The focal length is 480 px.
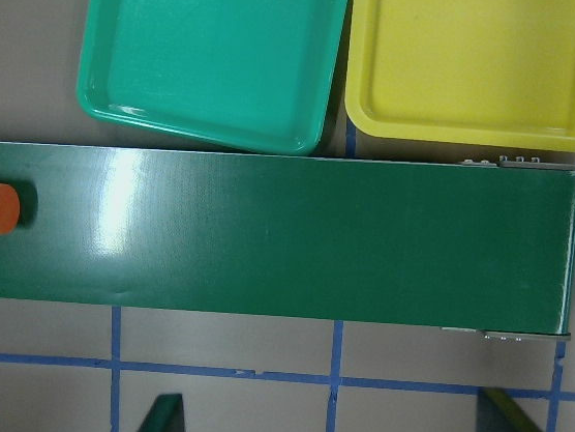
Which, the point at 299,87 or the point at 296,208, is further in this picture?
the point at 299,87

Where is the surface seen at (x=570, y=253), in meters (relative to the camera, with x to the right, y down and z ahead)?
(0.254, 0.033, 0.428)

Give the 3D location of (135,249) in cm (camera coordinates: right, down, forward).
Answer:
(-14.2, 3.1, 45.3)

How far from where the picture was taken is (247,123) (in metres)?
0.505

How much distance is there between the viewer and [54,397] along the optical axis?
546 millimetres

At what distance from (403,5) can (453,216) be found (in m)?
0.221

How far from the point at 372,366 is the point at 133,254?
0.913 feet

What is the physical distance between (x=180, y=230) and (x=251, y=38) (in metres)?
0.212

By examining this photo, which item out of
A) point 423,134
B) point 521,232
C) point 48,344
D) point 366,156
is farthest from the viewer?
point 48,344

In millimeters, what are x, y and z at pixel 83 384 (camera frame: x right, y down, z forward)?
(-232, 192, 543)

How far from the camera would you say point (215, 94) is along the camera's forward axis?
505 millimetres

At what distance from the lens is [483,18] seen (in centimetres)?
48.5

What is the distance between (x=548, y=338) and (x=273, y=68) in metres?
0.371

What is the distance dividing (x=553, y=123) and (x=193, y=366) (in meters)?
0.458

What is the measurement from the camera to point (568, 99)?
1.590 feet

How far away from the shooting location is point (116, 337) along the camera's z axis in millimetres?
536

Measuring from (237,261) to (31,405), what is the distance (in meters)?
0.320

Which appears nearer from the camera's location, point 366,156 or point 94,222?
point 94,222

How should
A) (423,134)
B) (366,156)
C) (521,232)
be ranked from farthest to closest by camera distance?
1. (366,156)
2. (423,134)
3. (521,232)

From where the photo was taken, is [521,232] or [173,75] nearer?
[521,232]

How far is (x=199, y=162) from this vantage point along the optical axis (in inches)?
17.48

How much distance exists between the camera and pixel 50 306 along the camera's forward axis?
0.538 metres

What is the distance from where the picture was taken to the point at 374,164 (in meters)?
0.434
